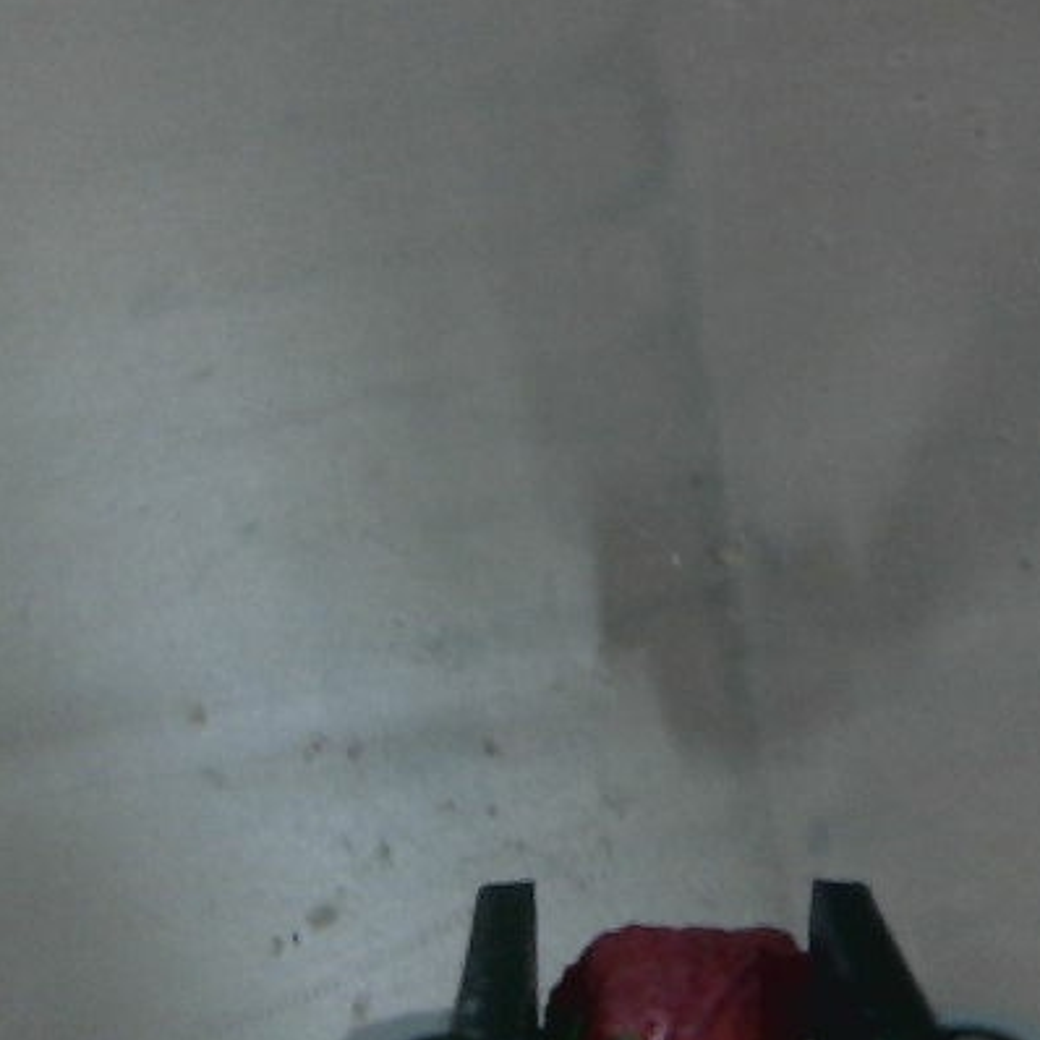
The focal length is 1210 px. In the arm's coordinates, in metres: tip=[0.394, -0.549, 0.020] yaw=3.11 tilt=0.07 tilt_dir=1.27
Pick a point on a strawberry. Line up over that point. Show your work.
Strawberry: at (678, 1025)
Where the gripper would land: (673, 963)
Error right in the image ~ 0.000 m
Error up in the image ~ 0.007 m (measured parallel to the ground, though from here the point appears below the landing spot)
Image right, in the arm's axes = (cos(yaw), sin(yaw)) = (cos(3.11), sin(3.11)) = (-1.000, 0.032)
Image up, in the arm's axes = (-sin(yaw), cos(yaw)) = (-0.032, -1.000)
Move = error right * image right + error up * image up = 0.000 * (-1.000, 0.032) + 0.007 * (-0.032, -1.000) = (0.000, -0.007) m
New position = tip + move = (0.394, -0.549) + (0.000, -0.007) = (0.394, -0.556) m
Distance to move = sqrt(0.000**2 + (-0.007)**2) = 0.007 m
Already lined up (within 0.02 m)? 0.007 < 0.02, so yes
